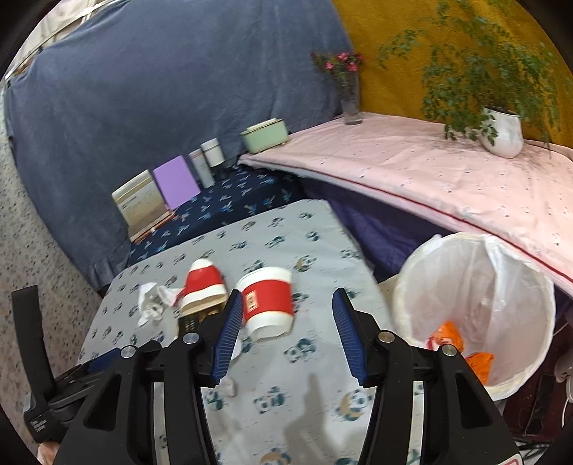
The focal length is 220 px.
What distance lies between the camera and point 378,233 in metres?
0.711

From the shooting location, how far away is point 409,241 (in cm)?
61.0

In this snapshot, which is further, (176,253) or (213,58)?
(213,58)

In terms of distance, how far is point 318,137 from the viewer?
2.912 ft

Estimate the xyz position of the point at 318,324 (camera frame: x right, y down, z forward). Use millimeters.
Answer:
(38, 104, 257)

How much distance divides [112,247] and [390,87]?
151.9 centimetres

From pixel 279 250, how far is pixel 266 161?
0.514 meters

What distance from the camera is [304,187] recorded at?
88.9 cm

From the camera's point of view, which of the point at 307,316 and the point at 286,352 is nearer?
the point at 286,352

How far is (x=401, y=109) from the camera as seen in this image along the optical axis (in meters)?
0.863

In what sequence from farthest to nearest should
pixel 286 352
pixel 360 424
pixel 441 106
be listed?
pixel 441 106 → pixel 286 352 → pixel 360 424

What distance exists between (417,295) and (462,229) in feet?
0.445

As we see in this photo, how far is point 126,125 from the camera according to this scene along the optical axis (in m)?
0.670

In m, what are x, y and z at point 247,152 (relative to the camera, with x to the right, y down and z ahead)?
(-0.201, -0.439, 1.033)

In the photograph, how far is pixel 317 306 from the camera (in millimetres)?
281

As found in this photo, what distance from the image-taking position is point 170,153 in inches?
34.69

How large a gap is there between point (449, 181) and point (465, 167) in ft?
0.372
